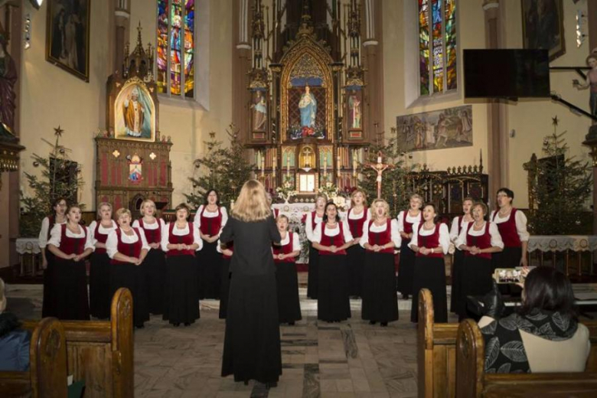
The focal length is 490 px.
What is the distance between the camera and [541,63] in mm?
8164

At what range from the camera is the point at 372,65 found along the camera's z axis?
1777cm

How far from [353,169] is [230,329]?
41.9 ft

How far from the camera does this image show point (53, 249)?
5.79 metres

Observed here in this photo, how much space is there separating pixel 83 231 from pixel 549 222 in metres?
8.54

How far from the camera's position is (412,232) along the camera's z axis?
742cm

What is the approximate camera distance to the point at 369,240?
20.9 feet

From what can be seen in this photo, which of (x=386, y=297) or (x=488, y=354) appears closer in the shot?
(x=488, y=354)

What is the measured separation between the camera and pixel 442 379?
3156mm

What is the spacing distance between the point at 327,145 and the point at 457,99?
453 centimetres

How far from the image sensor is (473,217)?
6.59m

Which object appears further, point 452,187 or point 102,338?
point 452,187

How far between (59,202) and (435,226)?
506cm

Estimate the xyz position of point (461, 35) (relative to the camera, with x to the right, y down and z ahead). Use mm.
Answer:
(5248, -5273, 15656)

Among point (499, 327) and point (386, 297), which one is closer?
point (499, 327)

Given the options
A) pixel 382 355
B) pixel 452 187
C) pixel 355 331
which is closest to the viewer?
pixel 382 355

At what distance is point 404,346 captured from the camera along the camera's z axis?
5.43 metres

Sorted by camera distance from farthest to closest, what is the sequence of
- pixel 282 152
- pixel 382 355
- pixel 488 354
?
pixel 282 152 → pixel 382 355 → pixel 488 354

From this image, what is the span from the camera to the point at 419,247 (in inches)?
242

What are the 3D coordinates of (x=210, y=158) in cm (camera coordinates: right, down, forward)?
(-299, -140, 1658)

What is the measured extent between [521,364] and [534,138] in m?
11.8

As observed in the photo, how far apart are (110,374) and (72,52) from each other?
11865 mm

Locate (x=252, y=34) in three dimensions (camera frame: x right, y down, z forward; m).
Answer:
(-1.66, -6.00, 17.64)
